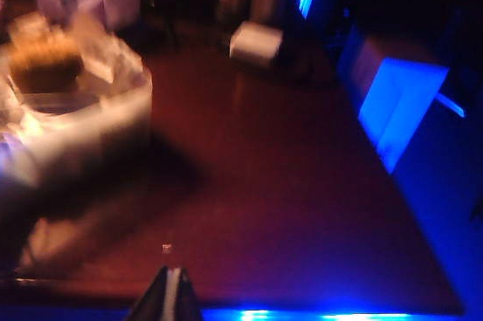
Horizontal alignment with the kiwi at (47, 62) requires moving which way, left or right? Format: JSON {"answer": "left"}
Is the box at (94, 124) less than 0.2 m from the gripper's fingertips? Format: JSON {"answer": false}
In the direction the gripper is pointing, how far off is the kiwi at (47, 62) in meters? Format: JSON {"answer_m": 0.298}
